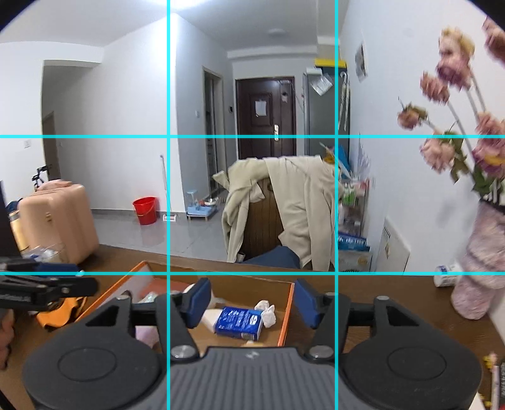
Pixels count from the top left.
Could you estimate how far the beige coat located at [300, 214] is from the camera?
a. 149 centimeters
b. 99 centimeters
b
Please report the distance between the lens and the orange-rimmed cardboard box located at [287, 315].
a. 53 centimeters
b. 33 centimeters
b
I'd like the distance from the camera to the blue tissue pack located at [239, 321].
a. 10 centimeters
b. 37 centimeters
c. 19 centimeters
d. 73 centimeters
b
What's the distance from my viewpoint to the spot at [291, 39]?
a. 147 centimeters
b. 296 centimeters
b
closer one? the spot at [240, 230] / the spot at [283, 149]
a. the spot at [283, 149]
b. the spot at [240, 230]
b
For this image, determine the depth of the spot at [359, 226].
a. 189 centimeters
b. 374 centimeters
a
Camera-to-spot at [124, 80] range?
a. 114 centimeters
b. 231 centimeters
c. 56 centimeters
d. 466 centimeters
b
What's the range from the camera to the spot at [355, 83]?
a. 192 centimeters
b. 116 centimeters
a
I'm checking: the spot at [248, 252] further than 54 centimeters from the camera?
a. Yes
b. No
a
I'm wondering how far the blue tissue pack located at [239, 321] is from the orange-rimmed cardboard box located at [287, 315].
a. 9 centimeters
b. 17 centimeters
a
